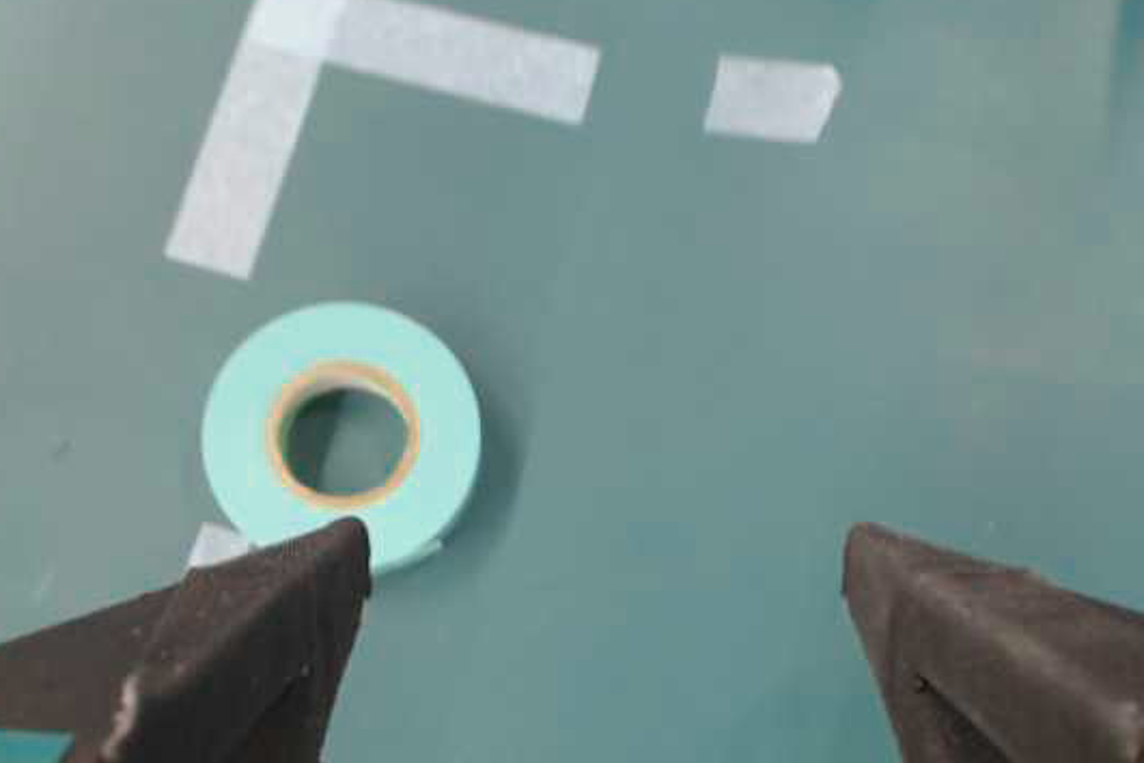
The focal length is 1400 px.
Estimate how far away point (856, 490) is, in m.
0.29
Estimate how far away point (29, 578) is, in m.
0.28
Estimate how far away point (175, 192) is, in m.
0.29
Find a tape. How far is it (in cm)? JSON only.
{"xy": [322, 348], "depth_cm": 27.7}
